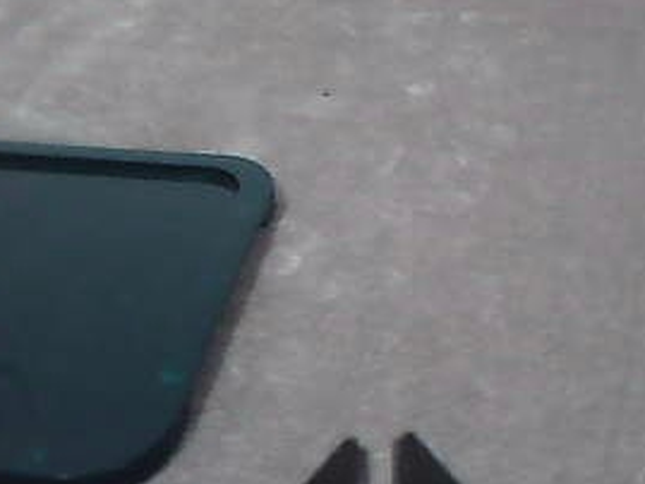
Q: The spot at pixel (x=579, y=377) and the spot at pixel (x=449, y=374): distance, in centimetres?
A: ~3.7 centimetres
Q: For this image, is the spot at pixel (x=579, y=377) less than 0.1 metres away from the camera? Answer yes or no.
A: No
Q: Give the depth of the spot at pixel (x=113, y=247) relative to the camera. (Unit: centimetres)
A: Maybe 36.5 centimetres.
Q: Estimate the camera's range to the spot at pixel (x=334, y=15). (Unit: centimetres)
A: About 53.1 centimetres.
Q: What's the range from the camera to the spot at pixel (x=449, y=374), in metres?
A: About 0.313 metres from the camera.
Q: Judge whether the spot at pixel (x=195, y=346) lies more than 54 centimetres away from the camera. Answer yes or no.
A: No
